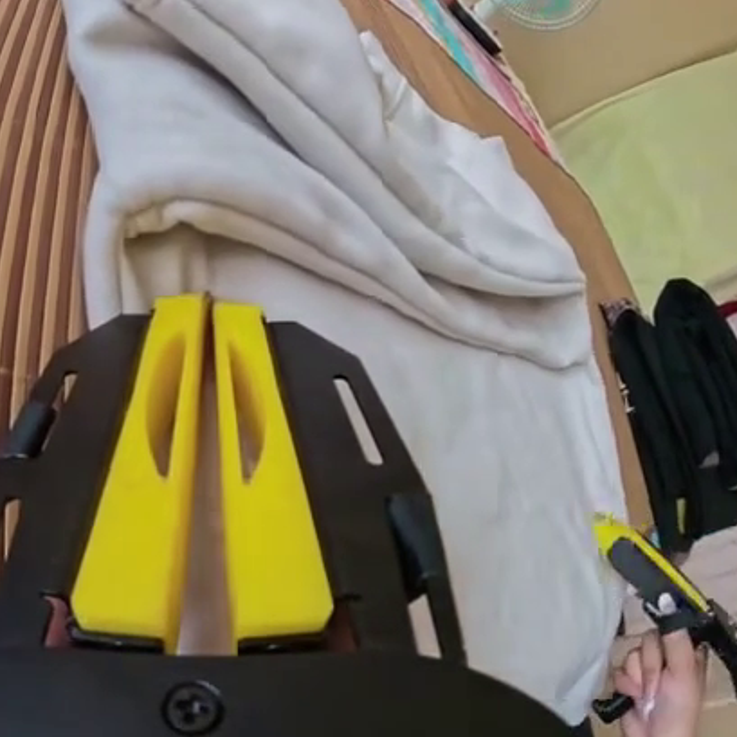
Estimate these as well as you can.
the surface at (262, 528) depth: 8 cm
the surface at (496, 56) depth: 138 cm
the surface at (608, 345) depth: 85 cm
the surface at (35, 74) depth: 15 cm
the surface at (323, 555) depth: 7 cm
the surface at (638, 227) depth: 198 cm
